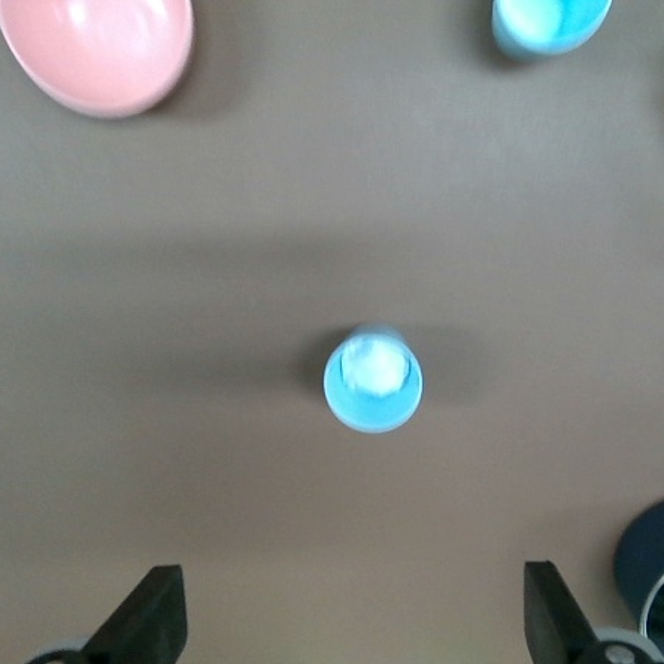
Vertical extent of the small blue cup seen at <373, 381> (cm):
6.7
